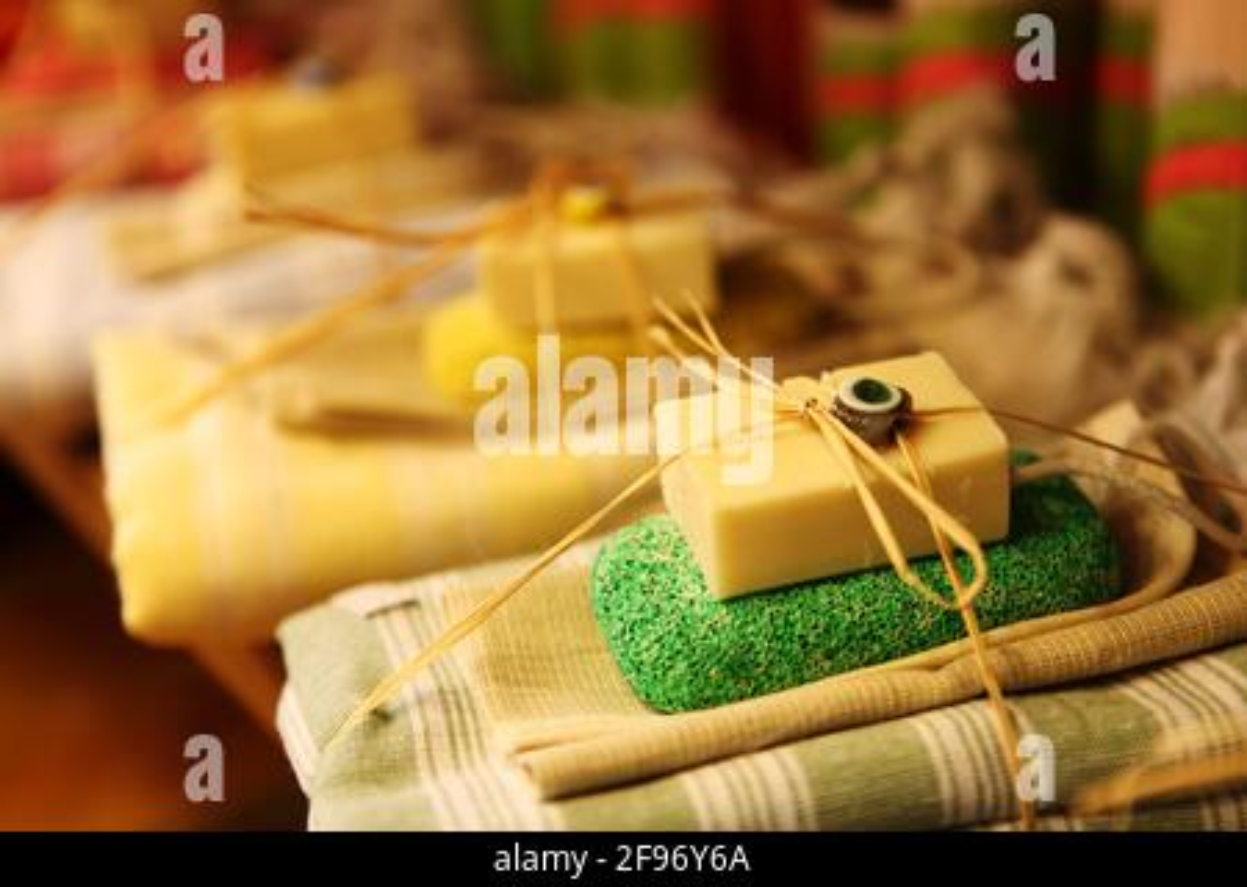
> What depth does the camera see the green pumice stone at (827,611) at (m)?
about 0.523 metres
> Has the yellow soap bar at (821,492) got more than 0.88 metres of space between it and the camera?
no
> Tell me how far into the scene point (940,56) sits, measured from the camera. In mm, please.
about 750 millimetres
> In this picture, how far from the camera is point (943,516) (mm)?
about 511 millimetres
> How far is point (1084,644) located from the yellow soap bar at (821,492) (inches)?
about 2.3 inches
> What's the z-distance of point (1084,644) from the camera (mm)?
about 522 millimetres
